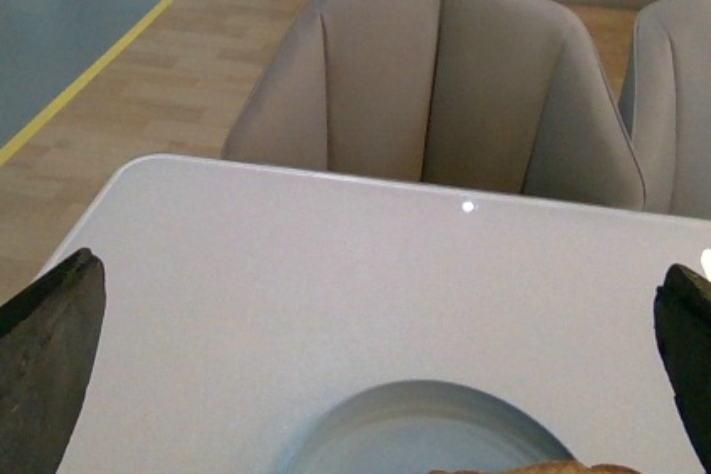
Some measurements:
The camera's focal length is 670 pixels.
Distance between end-effector fingertips and the plate at 359,469?

390 mm.

